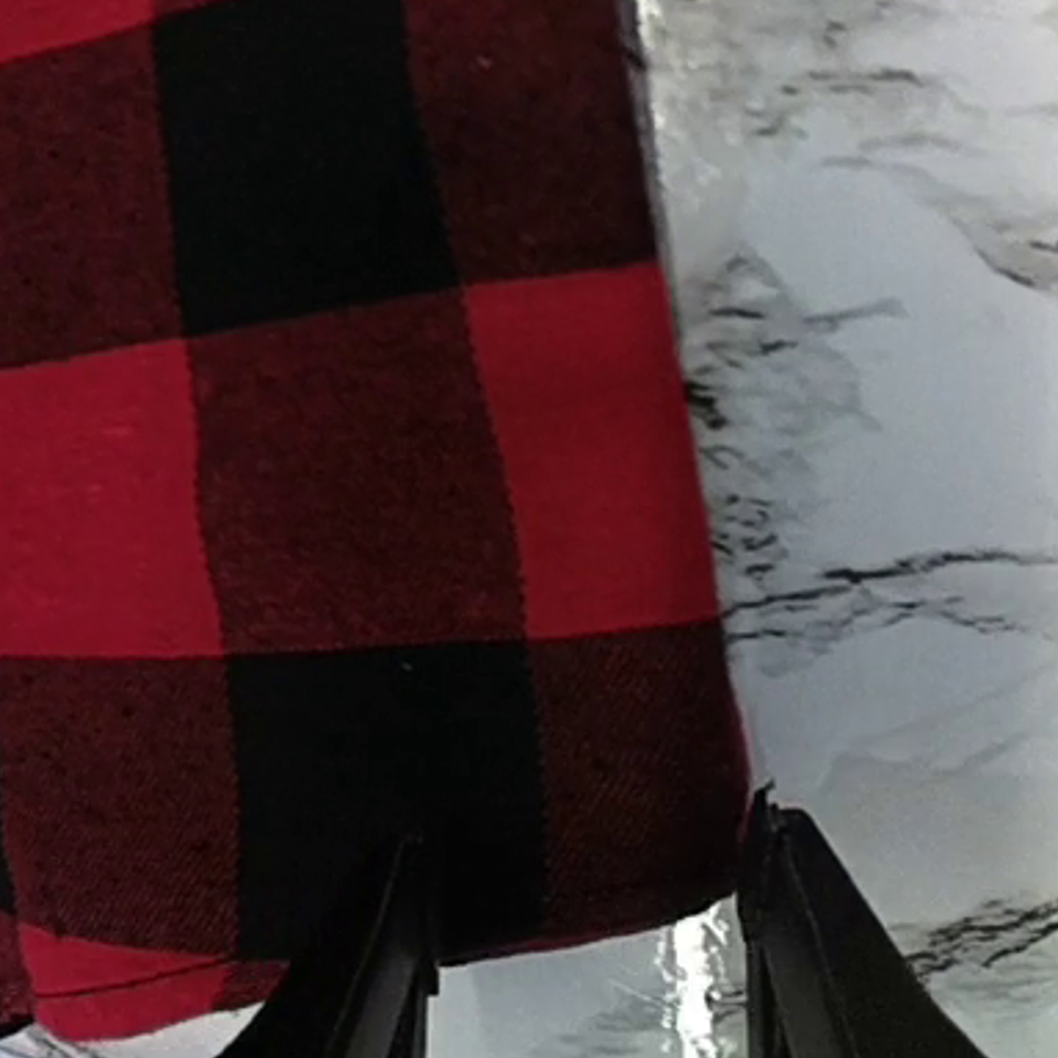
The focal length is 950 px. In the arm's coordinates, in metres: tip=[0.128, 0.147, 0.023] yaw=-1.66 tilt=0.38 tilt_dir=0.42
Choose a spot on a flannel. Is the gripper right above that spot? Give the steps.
Flannel: at (200, 512)
Going straight down, the gripper lands at: (580, 827)
Gap right in the image ≈ -0.045 m
Gap up in the image ≈ 0.036 m
Image right, in the arm's axes = (cos(yaw), sin(yaw)) = (cos(-1.66), sin(-1.66)) = (-0.089, -0.996)
Image up, in the arm's axes = (-sin(yaw), cos(yaw)) = (0.996, -0.089)
Move = gap right × image right + gap up × image up = -0.045 × (-0.089, -0.996) + 0.036 × (0.996, -0.089) = (0.040, 0.042) m
Target = tip + move = (0.128, 0.147) + (0.040, 0.042) = (0.168, 0.189) m
Distance to move = √(0.040² + 0.042²) = 0.058 m
Lined up (within 0.02 m)? 0.058 ≥ 0.02, so no
